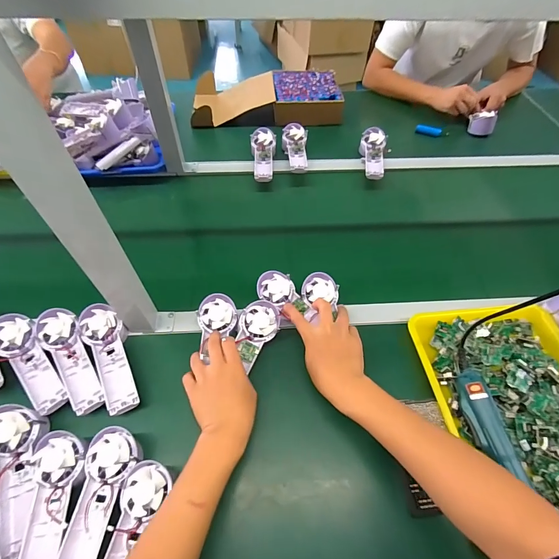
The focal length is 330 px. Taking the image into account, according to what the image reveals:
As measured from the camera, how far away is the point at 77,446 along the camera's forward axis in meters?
0.427

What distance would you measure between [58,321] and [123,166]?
414mm

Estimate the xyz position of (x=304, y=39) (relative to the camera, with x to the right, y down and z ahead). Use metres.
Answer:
(0.151, -1.454, 1.993)

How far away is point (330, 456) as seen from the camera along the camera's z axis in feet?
1.502

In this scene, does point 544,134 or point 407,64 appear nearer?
point 544,134

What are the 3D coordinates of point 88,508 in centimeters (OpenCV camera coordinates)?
(-22.7, 27.2, 39.2)

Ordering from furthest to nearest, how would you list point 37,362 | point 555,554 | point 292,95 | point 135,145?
point 292,95 → point 135,145 → point 37,362 → point 555,554

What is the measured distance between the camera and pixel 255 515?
0.422 m

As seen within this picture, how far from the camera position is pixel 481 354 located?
520mm

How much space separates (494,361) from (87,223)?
0.606m

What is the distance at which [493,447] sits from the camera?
432mm

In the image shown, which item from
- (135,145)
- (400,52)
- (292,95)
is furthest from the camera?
(400,52)

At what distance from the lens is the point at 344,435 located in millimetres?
467

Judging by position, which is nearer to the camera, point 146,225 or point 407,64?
point 146,225

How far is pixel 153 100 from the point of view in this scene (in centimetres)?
66.5

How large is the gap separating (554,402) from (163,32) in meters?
2.658

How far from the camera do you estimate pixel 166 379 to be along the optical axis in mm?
571

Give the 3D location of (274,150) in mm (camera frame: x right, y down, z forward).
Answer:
(-13, -326, 829)

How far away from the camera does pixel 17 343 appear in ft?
1.671

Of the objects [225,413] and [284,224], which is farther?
[284,224]

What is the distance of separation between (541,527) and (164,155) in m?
0.876

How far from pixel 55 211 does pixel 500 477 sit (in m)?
0.533

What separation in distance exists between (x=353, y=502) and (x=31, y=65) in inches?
43.91
